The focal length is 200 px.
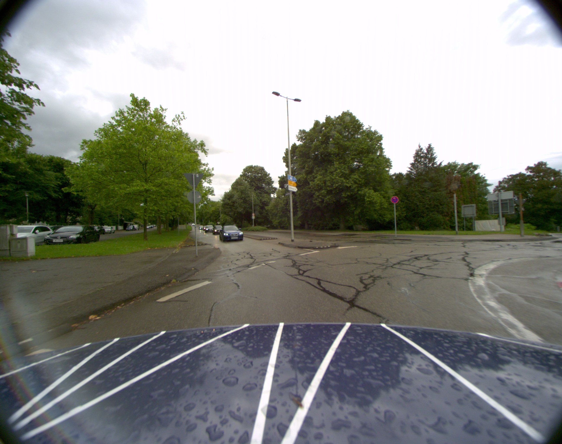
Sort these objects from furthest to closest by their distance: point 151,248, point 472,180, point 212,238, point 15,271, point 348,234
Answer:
point 472,180 > point 212,238 > point 348,234 > point 151,248 > point 15,271

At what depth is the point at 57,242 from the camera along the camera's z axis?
12.6m

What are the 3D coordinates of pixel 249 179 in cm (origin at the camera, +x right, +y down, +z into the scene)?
(-954, -1280, 5710)

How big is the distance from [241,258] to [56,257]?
28.9 feet

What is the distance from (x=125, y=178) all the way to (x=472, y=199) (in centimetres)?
4674

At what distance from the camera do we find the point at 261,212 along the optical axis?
5603 centimetres

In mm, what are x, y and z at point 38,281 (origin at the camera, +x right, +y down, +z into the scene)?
(-7141, 1688, 5774)

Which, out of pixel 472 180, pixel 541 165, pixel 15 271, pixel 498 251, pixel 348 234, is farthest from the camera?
pixel 541 165

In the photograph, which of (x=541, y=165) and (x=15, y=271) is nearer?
(x=15, y=271)

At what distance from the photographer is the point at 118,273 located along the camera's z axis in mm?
6809

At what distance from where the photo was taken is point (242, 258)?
30.8 feet

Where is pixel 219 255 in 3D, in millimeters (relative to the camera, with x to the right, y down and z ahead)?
(-3279, 1621, 10288)

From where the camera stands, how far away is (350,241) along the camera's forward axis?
15.4 m

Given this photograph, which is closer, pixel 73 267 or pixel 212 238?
pixel 73 267

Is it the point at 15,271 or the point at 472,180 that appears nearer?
the point at 15,271

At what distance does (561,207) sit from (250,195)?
77.3 meters

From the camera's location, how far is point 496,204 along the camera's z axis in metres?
23.7

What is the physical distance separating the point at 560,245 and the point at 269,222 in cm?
5637

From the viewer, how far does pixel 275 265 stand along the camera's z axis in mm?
7484

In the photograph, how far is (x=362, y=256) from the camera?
28.3ft

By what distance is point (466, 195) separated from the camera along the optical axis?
3202 cm

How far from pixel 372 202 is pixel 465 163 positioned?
30.4 meters

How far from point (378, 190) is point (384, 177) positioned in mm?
2000
